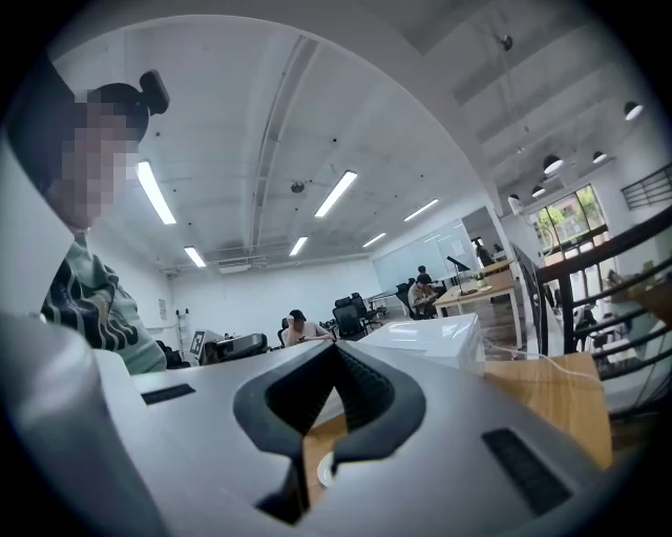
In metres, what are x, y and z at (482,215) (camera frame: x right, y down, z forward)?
(4.299, -1.480, 3.613)

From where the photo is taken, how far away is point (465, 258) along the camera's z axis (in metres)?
4.08

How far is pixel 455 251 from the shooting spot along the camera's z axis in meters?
4.32

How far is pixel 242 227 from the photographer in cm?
350.5

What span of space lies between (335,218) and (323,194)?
4.496 ft

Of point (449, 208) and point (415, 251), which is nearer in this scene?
point (449, 208)

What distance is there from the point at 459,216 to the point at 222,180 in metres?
6.01

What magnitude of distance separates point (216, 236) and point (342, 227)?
403.2cm

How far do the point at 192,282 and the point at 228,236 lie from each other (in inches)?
84.44

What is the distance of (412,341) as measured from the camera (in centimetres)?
48.6

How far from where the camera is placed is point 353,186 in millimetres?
3644

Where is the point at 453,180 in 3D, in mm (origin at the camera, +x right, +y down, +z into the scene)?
(3664, -2681, 4019)

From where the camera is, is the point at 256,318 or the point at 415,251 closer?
the point at 256,318

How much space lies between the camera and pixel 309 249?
18.701 feet

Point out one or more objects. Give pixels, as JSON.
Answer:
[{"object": "plate", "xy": [323, 468]}]

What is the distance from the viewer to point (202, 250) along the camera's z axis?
3652 mm

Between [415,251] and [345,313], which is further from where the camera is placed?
[415,251]

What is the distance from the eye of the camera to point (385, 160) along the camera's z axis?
119.55 inches
